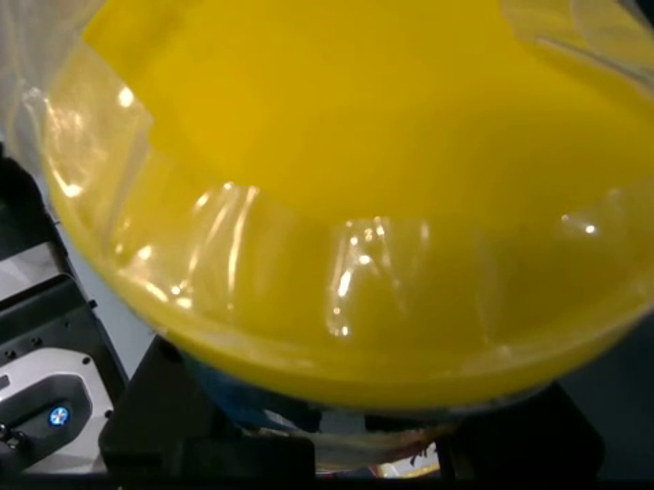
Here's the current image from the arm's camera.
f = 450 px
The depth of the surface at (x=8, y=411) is 15 in.
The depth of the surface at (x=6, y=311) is 17 in.
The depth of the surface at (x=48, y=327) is 17 in.
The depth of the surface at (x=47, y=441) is 15 in.
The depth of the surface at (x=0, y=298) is 17 in.
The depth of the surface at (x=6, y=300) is 17 in.
